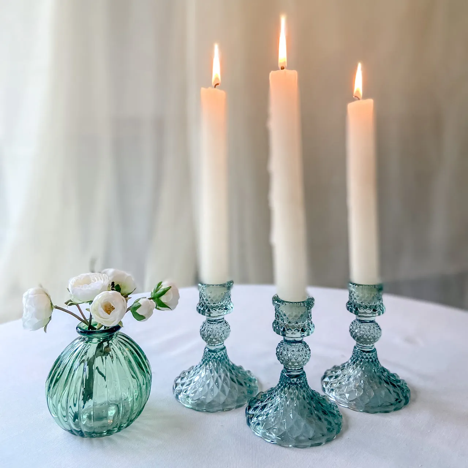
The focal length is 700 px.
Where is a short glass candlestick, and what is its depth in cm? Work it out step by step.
Pixel: (293, 388)
Opposite edges: (290, 302), (294, 445)
Size in the image = √((294 - 290)² + (445 - 302)²) = 143 px
Real size ≈ 10.8 cm
Depth = focal length × real size / size in the image = 700 × 10.8 / 143 = 52.9 cm
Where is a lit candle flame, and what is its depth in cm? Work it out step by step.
Pixel: (282, 46)
Opposite edges: (281, 69), (283, 16)
Size in the image = √((283 - 281)² + (69 - 16)²) = 53 px
Real size ≈ 4.0 cm
Depth = focal length × real size / size in the image = 700 × 4.0 / 53 = 52.8 cm
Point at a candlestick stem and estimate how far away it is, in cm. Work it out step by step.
Pixel: (365, 361)
Opposite edges: (362, 284), (368, 412)
Size in the image = √((368 - 362)² + (412 - 284)²) = 128 px
Real size ≈ 10.7 cm
Depth = focal length × real size / size in the image = 700 × 10.7 / 128 = 58.5 cm
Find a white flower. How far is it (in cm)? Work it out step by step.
Pixel: (36, 309)
Opposite edges: (34, 329), (38, 287)
Size in the image = √((38 - 34)² + (329 - 287)²) = 42 px
Real size ≈ 3.0 cm
Depth = focal length × real size / size in the image = 700 × 3.0 / 42 = 50.0 cm
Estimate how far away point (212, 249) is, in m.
0.584
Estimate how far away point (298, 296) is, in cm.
52.1
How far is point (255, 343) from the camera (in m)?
0.711
